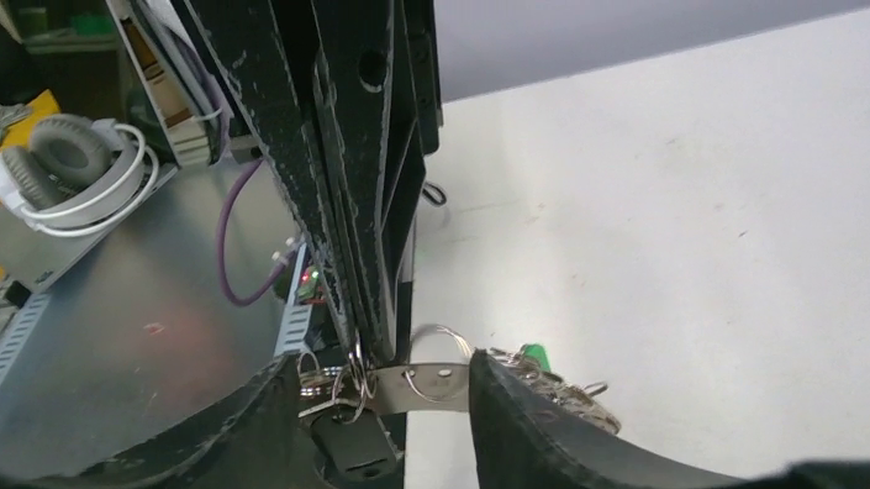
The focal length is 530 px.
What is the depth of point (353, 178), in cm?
13.9
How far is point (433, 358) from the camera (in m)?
0.43
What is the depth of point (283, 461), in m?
0.12
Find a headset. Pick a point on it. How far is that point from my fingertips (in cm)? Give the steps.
Where the fingertips would meet: at (384, 364), depth: about 14.9 cm
Headset: at (66, 182), depth: about 74.6 cm
Forward = object depth - fingertip depth = 74.6 - 14.9 = 59.7 cm
Right of the fingertips: about -45.4 cm
Down from the fingertips: about -18.5 cm
Total distance = sqrt(forward^2 + right^2 + down^2) = sqrt(59.7^2 + (-45.4)^2 + (-18.5)^2) = 77.2 cm
